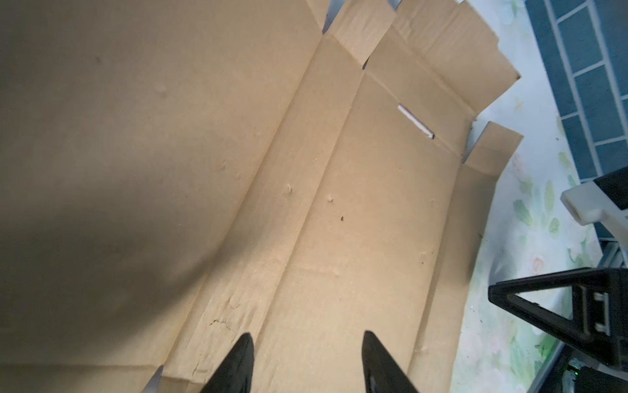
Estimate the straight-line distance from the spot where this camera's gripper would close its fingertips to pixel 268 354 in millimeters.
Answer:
92

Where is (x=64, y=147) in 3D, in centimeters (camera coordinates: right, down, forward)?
(-14.4, -3.8, 13.2)

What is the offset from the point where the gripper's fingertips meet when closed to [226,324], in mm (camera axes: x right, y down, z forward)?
(-56, 22, 64)

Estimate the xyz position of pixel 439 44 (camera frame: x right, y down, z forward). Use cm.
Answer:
(15.6, -18.4, 25.6)

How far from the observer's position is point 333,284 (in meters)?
0.19

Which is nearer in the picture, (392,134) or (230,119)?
(230,119)

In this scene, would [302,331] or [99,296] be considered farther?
[302,331]

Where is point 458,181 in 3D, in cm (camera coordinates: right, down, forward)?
(18.5, -3.7, 26.5)

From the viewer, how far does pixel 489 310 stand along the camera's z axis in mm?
272

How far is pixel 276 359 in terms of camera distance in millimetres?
169

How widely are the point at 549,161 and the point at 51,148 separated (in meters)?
0.59

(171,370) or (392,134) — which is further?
(392,134)

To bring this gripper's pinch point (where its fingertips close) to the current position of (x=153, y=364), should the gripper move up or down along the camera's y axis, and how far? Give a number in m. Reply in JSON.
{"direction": "down", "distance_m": 0.038}

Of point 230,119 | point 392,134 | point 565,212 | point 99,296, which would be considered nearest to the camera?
point 99,296

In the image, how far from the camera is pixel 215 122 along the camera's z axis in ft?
0.54

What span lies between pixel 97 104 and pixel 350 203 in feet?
0.63

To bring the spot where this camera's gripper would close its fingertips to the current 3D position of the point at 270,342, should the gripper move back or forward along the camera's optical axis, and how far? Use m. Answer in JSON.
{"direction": "forward", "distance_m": 0.074}

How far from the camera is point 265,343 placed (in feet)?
0.55

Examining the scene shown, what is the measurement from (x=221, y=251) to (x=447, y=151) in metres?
0.27

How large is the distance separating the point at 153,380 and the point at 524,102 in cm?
54.5

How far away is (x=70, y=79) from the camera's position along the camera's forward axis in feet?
0.44

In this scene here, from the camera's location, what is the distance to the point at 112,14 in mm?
145

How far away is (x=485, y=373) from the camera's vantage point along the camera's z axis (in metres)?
0.26

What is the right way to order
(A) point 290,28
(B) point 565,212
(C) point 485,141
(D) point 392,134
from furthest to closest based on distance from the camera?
(B) point 565,212 → (C) point 485,141 → (D) point 392,134 → (A) point 290,28

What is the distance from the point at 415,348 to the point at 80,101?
326 millimetres

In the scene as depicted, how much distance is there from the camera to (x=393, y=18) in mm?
234

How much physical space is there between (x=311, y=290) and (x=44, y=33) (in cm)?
23.3
